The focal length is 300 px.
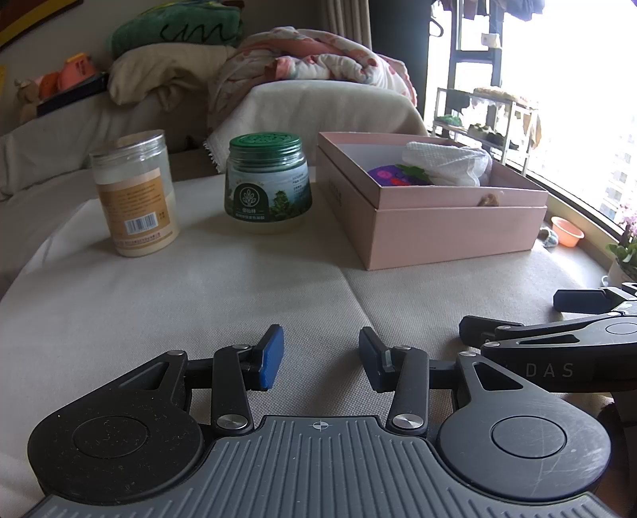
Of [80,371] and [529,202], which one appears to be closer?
[80,371]

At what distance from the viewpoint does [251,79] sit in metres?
0.573

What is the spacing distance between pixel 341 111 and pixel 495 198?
0.872 feet

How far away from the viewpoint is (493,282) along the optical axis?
0.222 m

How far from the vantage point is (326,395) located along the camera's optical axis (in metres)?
0.142

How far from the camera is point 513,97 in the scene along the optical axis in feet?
4.792

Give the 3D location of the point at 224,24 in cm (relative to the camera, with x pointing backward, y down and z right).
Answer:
(-69.2, -76.6, -30.6)

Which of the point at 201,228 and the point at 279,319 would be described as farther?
the point at 201,228

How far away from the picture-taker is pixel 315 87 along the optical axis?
14.80 inches

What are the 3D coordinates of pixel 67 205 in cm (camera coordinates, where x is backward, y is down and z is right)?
(-50.4, -13.7, -59.8)

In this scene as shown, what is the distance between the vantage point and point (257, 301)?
199 millimetres

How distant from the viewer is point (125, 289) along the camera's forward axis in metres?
0.201

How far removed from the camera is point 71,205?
505 millimetres

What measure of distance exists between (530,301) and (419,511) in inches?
9.00

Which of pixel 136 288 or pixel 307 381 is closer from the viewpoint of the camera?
pixel 307 381

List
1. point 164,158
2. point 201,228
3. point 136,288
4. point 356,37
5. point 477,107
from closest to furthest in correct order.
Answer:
point 136,288
point 164,158
point 201,228
point 356,37
point 477,107

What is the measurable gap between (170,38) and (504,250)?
1058 mm

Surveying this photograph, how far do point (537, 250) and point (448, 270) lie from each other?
0.142 m

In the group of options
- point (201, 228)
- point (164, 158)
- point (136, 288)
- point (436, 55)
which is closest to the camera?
point (136, 288)

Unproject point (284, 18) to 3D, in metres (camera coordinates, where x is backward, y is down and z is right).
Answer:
(-0.888, -0.977, -0.144)

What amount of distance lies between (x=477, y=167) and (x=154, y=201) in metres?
0.310

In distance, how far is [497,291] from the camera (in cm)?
21.3

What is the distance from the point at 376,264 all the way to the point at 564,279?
204 mm
